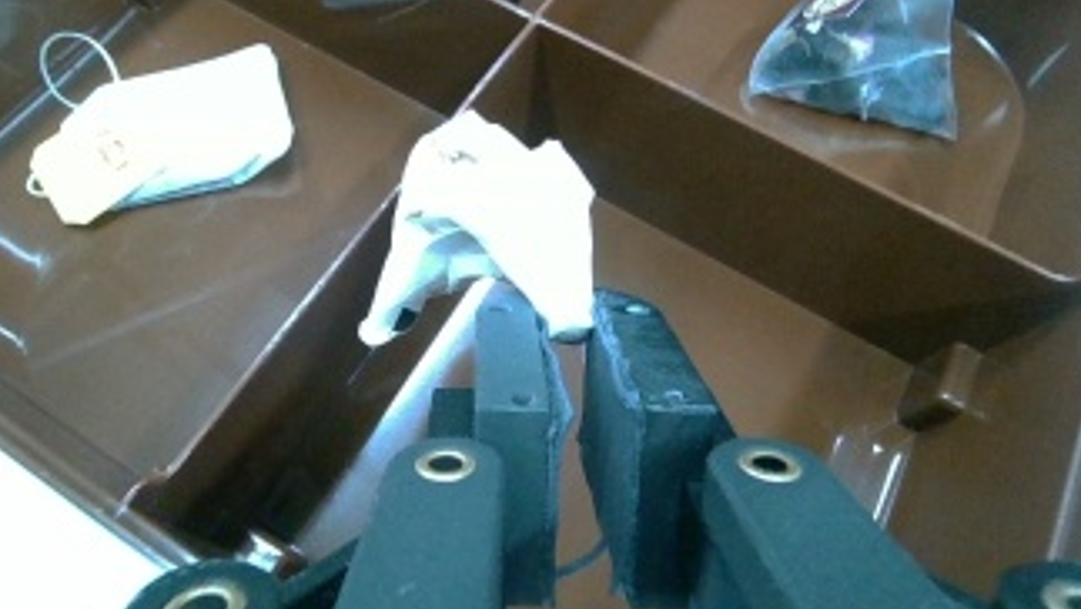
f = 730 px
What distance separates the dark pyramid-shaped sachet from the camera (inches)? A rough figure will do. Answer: 8
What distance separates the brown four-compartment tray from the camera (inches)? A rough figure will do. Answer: 6
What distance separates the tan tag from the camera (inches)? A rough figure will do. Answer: 7
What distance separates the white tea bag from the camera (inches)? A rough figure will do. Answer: 4
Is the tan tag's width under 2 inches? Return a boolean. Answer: true
